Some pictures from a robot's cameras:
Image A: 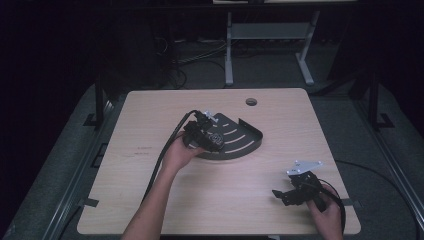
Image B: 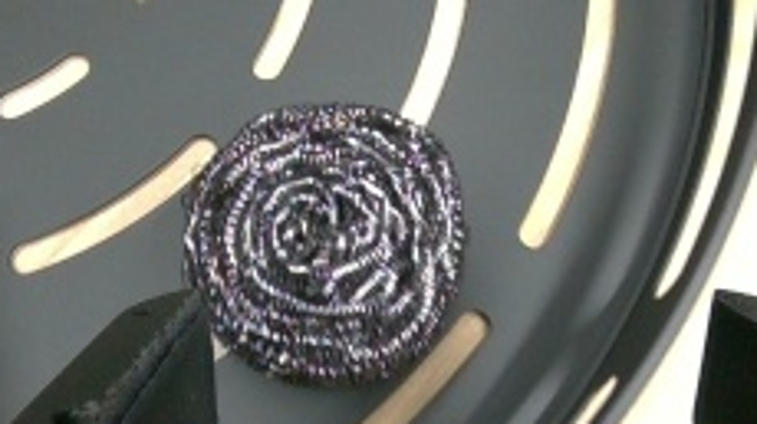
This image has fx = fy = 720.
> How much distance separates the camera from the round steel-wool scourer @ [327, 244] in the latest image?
0.133 meters
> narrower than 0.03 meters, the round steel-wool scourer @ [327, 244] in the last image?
No
